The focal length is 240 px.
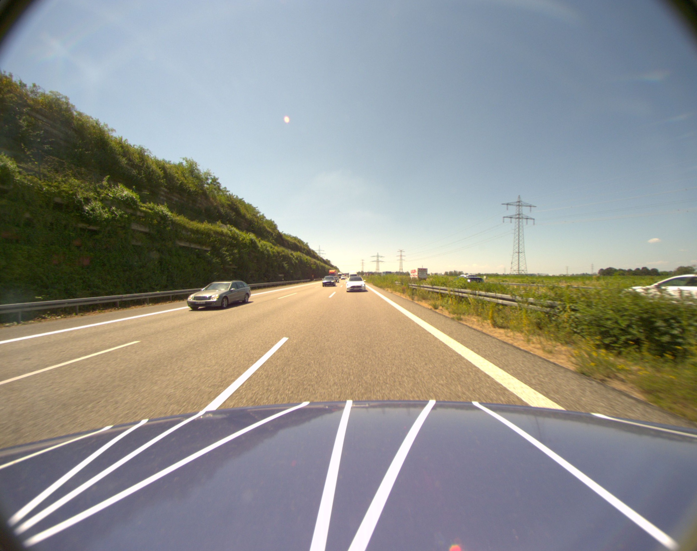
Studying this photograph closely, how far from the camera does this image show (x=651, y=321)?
3859 millimetres

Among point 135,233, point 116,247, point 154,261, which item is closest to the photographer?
point 116,247

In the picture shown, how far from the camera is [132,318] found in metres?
11.0

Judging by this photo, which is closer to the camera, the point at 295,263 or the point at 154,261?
the point at 154,261

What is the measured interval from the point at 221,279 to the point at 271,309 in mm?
20002

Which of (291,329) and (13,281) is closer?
(291,329)

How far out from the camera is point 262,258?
44.5 metres

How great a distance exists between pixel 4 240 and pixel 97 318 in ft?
20.1

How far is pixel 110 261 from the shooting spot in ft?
53.4

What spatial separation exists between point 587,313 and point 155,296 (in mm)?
20393

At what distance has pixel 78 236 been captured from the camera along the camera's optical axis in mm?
14875

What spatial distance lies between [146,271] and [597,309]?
2454 centimetres

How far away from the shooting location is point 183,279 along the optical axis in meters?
22.6

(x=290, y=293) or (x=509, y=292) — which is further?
(x=290, y=293)

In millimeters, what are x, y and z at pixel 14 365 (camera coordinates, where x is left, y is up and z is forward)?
(6940, -1801, 5063)

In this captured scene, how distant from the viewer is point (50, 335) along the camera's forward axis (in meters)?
7.71

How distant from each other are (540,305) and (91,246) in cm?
2303

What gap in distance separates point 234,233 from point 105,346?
31.3 metres

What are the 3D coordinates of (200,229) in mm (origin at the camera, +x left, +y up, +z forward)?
(16411, 5292, 26847)

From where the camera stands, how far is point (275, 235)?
240 feet

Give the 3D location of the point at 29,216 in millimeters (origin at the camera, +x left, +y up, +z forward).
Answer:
(16554, 3200, 12657)

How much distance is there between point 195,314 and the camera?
1156 centimetres

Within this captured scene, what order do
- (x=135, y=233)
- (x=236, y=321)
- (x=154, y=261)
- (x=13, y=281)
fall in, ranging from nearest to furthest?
(x=236, y=321)
(x=13, y=281)
(x=135, y=233)
(x=154, y=261)
